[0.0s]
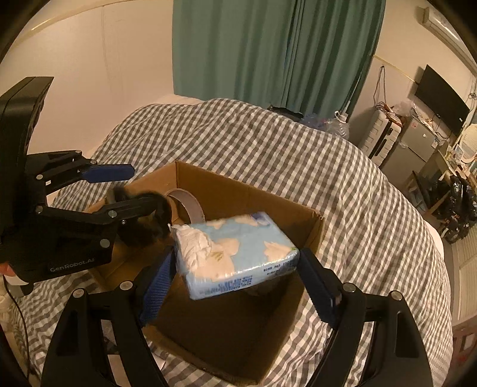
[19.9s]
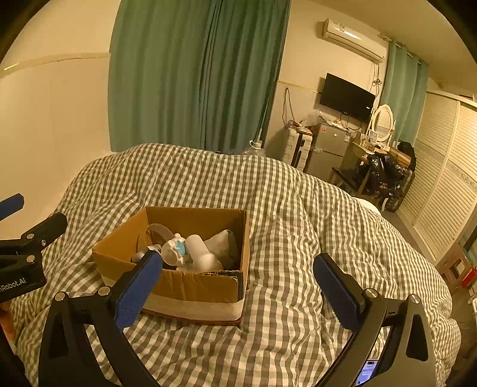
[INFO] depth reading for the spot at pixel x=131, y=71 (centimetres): 81.6
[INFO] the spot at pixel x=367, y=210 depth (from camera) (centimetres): 53.7
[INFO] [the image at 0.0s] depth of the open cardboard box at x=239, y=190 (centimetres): 23.0
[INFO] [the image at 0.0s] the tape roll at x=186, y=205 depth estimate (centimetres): 26.0
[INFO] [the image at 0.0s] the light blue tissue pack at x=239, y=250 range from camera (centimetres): 10.3
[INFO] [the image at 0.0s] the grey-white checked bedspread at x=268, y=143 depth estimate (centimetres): 37.7
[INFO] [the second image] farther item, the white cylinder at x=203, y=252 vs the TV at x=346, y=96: TV
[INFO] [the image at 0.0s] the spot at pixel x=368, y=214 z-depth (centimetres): 32.3
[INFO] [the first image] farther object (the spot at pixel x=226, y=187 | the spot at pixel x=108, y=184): spot at pixel x=108, y=184
